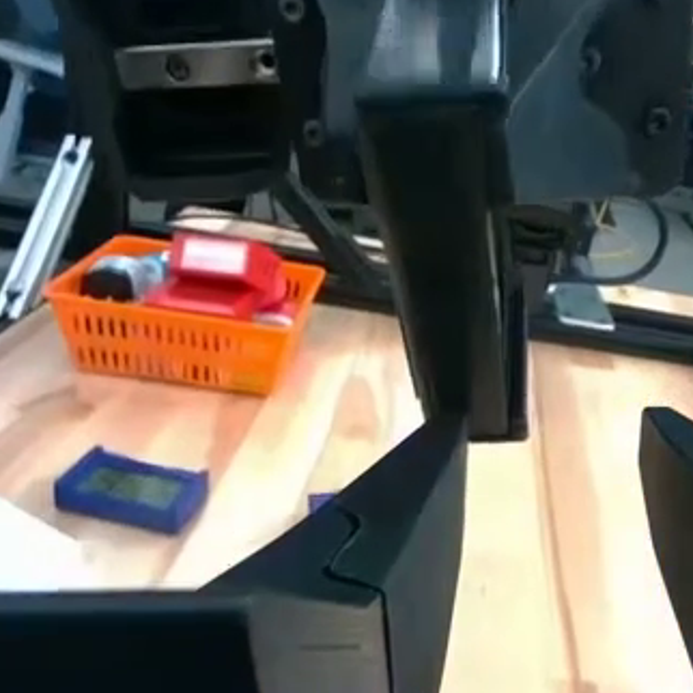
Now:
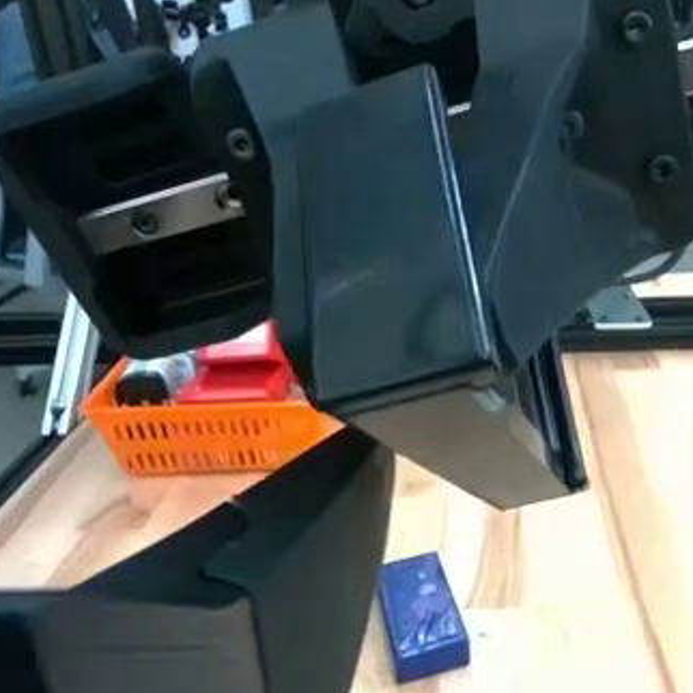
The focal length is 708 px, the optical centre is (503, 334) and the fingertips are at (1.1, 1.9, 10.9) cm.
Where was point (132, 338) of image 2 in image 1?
[136, 178]
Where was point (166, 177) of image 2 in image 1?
[207, 34]
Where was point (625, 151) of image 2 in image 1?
[629, 97]
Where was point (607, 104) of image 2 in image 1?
[623, 51]
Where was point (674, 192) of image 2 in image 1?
[664, 145]
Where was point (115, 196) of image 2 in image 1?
[156, 38]
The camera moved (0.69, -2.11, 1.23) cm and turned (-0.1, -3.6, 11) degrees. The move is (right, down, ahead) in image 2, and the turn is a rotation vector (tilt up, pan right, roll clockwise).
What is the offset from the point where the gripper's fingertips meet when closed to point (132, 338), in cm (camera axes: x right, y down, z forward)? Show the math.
Same point in image 1: (136, 178)
Lens distortion: small
Without the rotation = (136, 178) rotated by (0.1, 3.6, -11) degrees = (168, 248)
Disparity in y = 248 − 338 = -90 px
Pixels from centre = 248 − 334 = -86 px
Depth = (focal length × move down − pixels from centre × move ahead) ÷ disparity = (708 × (-2.11) − (-86) × 1.23) ÷ (-90) = (-1493.88 − (-105.78)) ÷ (-90) = -1388.1 ÷ (-90) = 15.4 cm
Right of the camera = (x − centre x) × depth ÷ focal length = (132 − 503) × 15.4 ÷ 708 = -8.1 cm
Down from the camera = (y − centre y) × depth ÷ focal length = (338 − 334) × 15.4 ÷ 708 = 0.1 cm
From the fingertips = (right, down, depth) − fingertips = (-8.1, 0.1, 15.4) − (1.1, 1.9, 10.9) = (-9.2, -1.8, 4.5) cm
Is that point where the fingertips would close? no
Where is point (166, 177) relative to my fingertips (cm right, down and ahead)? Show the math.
Same point in image 1: (207, 34)
Lens distortion: small
Without the rotation = (207, 34) rotated by (0.1, 3.6, -11) degrees = (208, 97)
Disparity in y = 97 − 177 = -80 px
Pixels from centre = 97 − 334 = -237 px
Depth = (focal length × move down − pixels from centre × move ahead) ÷ disparity = (708 × (-2.11) − (-237) × 1.23) ÷ (-80) = (-1493.88 − (-291.51)) ÷ (-80) = -1202.37 ÷ (-80) = 15.0 cm
Right of the camera = (x − centre x) × depth ÷ focal length = (166 − 503) × 15.0 ÷ 708 = -7.1 cm
Down from the camera = (y − centre y) × depth ÷ focal length = (177 − 334) × 15.0 ÷ 708 = -3.3 cm
From the fingertips = (right, down, depth) − fingertips = (-7.1, -3.3, 15.0) − (1.1, 1.9, 10.9) = (-8.2, -5.2, 4.1) cm
Is that point where the fingertips would close? no
